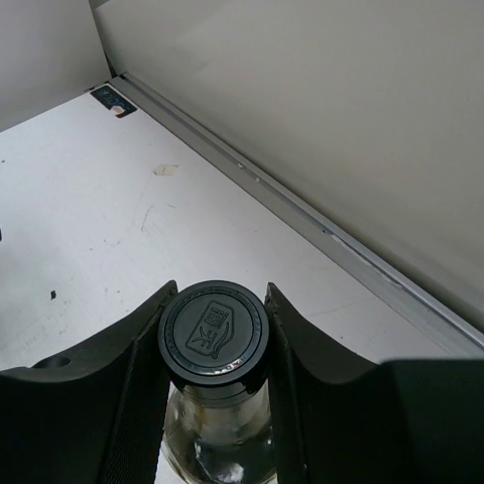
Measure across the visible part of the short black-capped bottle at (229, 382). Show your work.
Physical size ≈ 2.5 cm
Edges: (174, 384), (264, 381)
Size in pixels = √((264 - 174)² + (384 - 381)²) = 90 px
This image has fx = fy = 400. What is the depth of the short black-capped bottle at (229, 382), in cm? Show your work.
Depth = focal length × physical size / size in pixels = 400 × 2.5 / 90 = 11.1 cm
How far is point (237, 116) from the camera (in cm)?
50.9
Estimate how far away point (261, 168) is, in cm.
54.3
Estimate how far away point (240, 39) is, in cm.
41.5
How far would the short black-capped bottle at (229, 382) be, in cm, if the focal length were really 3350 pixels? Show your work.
Depth = focal length × physical size / size in pixels = 3350 × 2.5 / 90 = 93.1 cm
